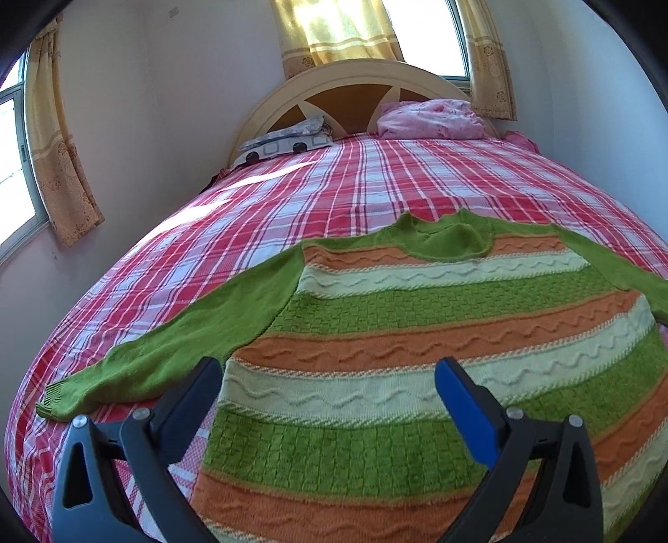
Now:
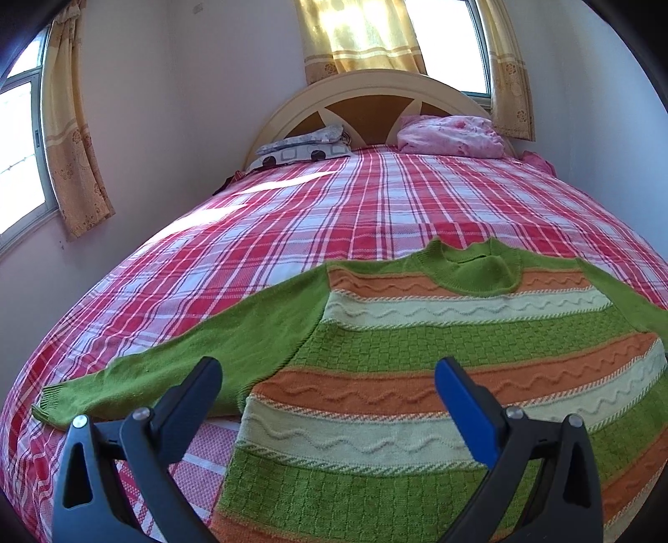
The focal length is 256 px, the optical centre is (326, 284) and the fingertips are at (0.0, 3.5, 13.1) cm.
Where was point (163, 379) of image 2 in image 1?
[156, 357]
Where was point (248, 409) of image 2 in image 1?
[228, 371]
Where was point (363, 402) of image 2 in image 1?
[333, 360]
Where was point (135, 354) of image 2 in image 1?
[130, 341]
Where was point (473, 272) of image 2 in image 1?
[442, 240]
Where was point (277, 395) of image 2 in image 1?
[255, 359]
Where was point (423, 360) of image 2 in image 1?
[390, 320]
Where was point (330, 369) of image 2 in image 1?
[303, 334]
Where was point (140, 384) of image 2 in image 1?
[135, 364]
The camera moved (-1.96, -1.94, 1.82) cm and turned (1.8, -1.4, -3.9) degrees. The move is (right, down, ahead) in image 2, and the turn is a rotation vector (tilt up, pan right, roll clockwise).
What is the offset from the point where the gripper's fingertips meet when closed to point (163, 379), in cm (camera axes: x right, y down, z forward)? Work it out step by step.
In image 1: (156, 357)
Lens distortion: too large to triangulate
Depth: about 18.6 cm
Right of the camera: about -14.7 cm
Down from the camera: about 8.6 cm
Offset = (right, down, depth) - fingertips = (-14.7, 8.6, 18.6) - (0.0, 3.5, 13.1) = (-14.7, 5.1, 5.5) cm
Would the fingertips close on that exact spot? no
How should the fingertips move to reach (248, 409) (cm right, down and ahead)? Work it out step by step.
In image 1: (228, 371)
Lens distortion: too large to triangulate
Depth: about 15.2 cm
Right of the camera: about -5.2 cm
Down from the camera: about 8.4 cm
Offset = (right, down, depth) - fingertips = (-5.2, 8.4, 15.2) - (0.0, 3.5, 13.1) = (-5.2, 4.9, 2.1) cm
Would the fingertips close on that exact spot? no
